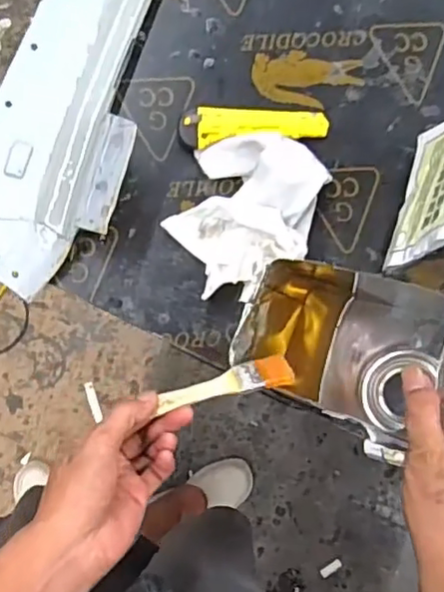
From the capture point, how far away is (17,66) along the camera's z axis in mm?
565

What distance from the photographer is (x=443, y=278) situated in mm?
579

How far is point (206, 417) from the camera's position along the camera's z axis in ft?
4.601

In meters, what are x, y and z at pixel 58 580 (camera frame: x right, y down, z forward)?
(-0.100, 0.173, 0.356)

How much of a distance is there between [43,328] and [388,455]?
1091 millimetres

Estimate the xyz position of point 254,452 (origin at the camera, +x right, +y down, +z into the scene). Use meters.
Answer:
(0.073, 0.365, 1.400)

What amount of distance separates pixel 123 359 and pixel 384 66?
93.6 centimetres

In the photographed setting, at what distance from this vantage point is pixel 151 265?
0.571 meters

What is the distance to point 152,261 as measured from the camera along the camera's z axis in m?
0.571

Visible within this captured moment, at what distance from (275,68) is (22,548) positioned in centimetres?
49.2

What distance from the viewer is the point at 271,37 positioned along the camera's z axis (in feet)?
2.022

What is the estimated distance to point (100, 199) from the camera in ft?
1.679

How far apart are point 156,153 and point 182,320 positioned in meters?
0.166

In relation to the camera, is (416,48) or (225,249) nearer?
(225,249)

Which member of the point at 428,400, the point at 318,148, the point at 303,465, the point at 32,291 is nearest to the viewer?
the point at 428,400

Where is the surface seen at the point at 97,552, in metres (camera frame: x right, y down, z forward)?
(-0.080, 0.164, 0.376)

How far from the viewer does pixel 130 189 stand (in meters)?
0.578

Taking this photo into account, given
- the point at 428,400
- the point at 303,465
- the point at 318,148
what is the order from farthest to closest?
the point at 303,465 > the point at 318,148 > the point at 428,400

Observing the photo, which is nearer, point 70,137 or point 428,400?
point 428,400

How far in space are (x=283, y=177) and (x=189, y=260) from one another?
0.115 metres

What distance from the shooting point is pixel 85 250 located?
0.567 metres

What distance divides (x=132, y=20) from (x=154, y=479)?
430mm

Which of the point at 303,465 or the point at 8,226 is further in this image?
the point at 303,465
